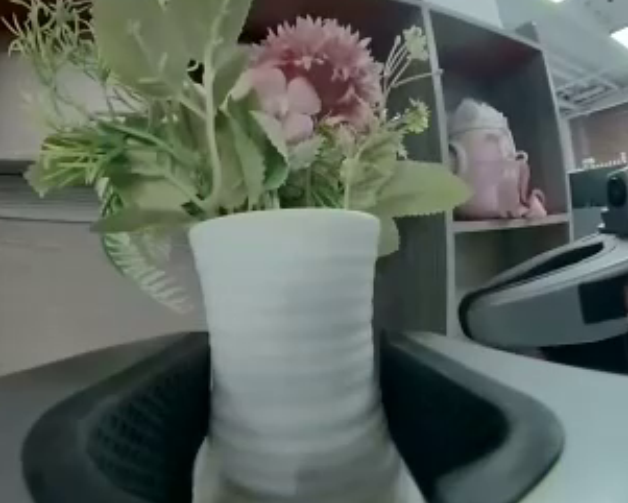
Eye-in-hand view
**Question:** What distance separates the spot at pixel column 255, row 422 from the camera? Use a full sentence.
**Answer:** Relative to the camera, the spot at pixel column 255, row 422 sits at a depth of 3.0 in.

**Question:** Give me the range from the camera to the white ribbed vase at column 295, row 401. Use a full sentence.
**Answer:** The distance from the camera to the white ribbed vase at column 295, row 401 is 2.9 in.

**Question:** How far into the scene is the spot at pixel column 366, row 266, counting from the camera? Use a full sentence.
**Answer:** The camera sees the spot at pixel column 366, row 266 at a depth of 3.1 in.

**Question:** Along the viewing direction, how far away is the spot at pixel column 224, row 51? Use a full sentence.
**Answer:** The spot at pixel column 224, row 51 appears at a camera distance of 3.0 in.

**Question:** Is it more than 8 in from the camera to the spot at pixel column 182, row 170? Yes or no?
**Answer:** no

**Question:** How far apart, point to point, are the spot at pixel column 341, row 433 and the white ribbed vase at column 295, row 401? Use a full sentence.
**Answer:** Measured point to point, the spot at pixel column 341, row 433 and the white ribbed vase at column 295, row 401 are 0.6 in apart.

